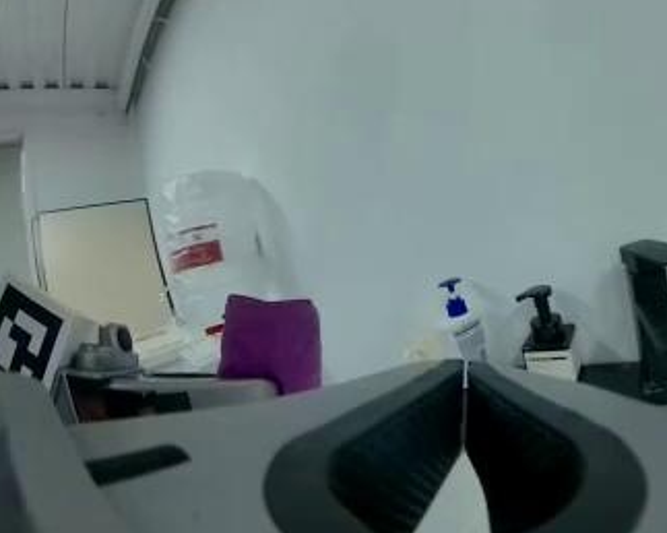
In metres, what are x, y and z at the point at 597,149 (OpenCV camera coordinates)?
(0.327, -0.144, 0.279)

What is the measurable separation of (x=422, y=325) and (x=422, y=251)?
15.2 cm

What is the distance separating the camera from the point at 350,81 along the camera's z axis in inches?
23.27

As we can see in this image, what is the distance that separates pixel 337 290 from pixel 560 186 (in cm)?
55.6

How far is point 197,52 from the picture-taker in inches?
50.97

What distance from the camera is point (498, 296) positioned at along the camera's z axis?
1.496ft

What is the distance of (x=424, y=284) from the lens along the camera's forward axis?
22.37 inches

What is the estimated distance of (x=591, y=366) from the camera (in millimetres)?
358

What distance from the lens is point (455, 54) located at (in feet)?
1.31

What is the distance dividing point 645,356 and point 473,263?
0.29 metres

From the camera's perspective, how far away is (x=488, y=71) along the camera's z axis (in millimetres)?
365

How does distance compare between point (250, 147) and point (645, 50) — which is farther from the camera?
point (250, 147)

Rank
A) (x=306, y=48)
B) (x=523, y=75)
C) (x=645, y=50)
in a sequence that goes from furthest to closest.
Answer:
(x=306, y=48)
(x=523, y=75)
(x=645, y=50)

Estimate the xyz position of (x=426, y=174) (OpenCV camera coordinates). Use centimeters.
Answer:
(15.2, -15.6, 50.2)

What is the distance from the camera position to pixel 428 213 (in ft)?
1.71

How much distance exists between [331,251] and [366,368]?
298 mm

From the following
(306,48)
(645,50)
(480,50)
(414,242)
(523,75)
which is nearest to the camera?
(645,50)

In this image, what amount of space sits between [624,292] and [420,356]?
33.4 cm

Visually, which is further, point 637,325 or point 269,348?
point 637,325

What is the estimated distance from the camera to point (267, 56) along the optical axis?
2.697 feet

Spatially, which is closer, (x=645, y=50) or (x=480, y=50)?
(x=645, y=50)

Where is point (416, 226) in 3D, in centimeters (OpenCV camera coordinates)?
(14.5, -7.1, 54.8)

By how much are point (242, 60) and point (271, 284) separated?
72.0 centimetres
